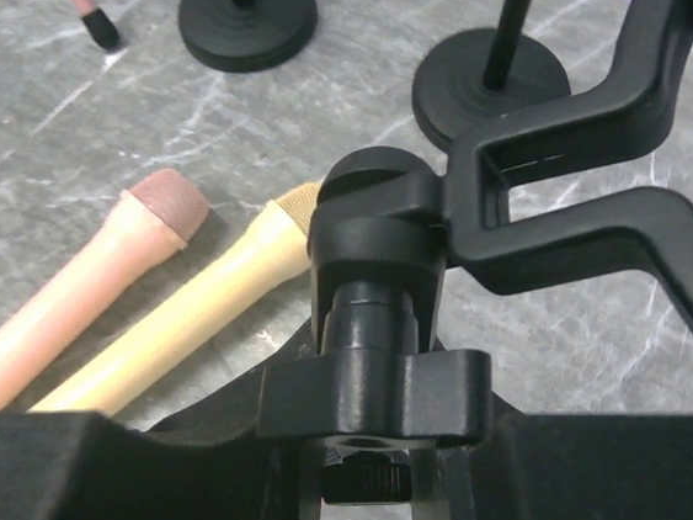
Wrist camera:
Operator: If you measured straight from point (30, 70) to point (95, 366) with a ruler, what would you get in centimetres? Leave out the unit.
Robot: 26.4
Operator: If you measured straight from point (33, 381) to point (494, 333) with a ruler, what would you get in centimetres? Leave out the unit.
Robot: 28.3
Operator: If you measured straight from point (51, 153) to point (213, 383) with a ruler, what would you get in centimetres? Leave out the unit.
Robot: 21.6
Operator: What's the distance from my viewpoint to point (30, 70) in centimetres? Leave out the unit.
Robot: 43.6
